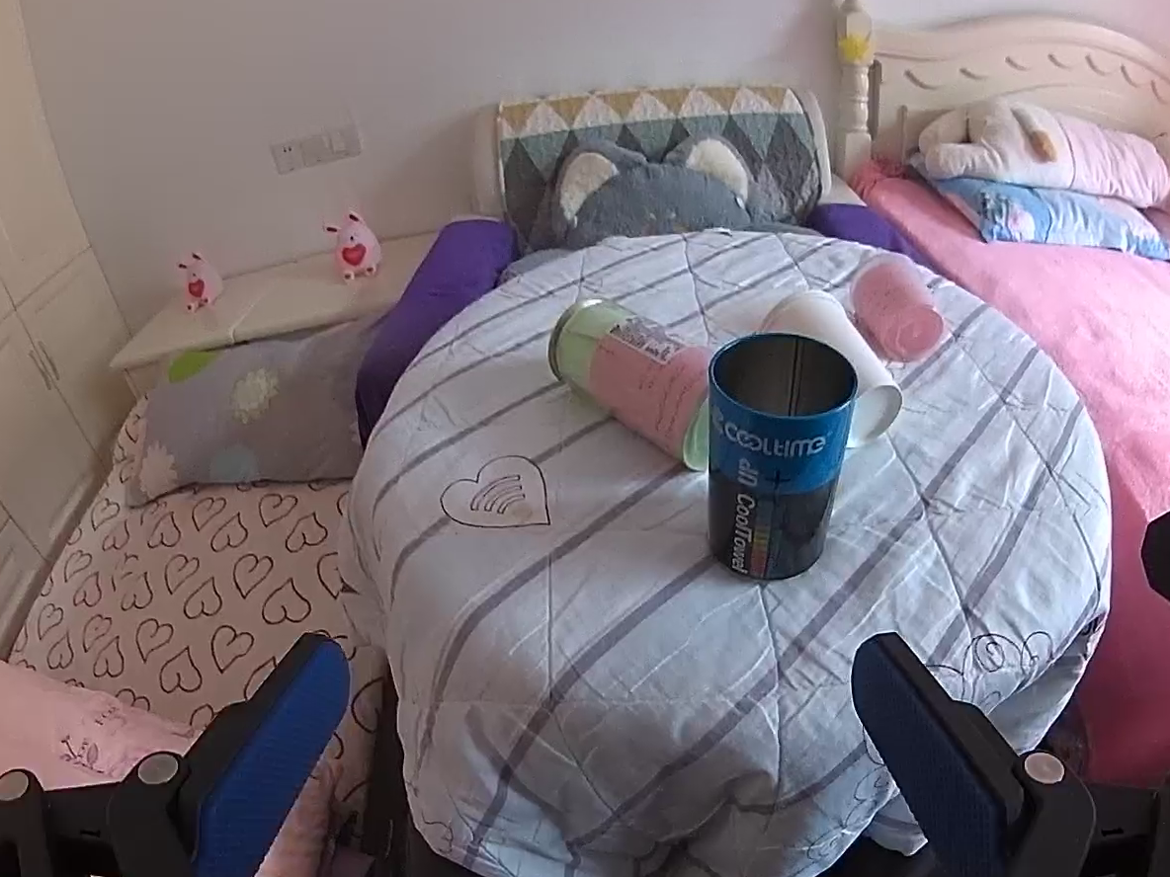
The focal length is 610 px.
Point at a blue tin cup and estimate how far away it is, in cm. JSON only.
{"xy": [783, 395], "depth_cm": 28.9}
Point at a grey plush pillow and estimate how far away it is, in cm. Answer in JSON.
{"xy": [266, 408], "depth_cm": 105.0}
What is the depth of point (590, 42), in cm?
114.0
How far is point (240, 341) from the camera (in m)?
1.23
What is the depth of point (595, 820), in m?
0.31
